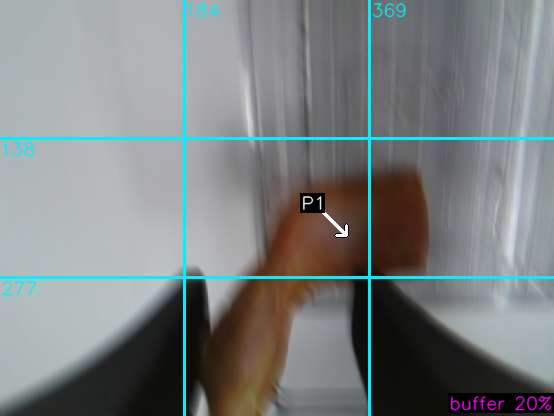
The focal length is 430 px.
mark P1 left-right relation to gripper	right
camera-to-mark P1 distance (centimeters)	17.4
